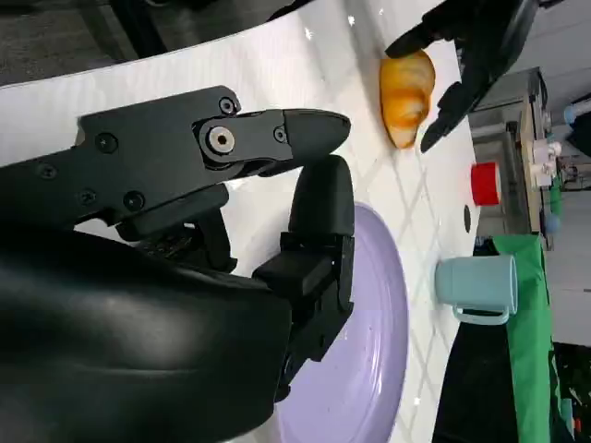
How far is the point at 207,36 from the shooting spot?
1.037 metres

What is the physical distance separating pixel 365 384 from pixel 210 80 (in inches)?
10.64

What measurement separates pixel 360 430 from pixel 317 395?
2.81 inches

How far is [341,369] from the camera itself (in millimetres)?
286

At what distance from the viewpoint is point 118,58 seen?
81.4cm

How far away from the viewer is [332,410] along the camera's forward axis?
0.887 feet

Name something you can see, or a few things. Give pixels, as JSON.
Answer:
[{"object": "mug", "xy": [476, 287]}, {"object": "plate", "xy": [369, 369]}]

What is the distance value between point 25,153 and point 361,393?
0.290 metres

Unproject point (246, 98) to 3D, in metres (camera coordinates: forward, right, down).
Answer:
(0.225, -0.031, -0.076)

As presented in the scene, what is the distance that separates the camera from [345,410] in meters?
0.284

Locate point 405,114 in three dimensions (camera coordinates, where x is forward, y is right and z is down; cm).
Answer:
(37.5, 11.5, -11.0)

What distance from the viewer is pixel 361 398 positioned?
0.998 ft

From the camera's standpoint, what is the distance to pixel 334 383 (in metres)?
0.276

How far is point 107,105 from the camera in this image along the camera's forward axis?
0.158 meters
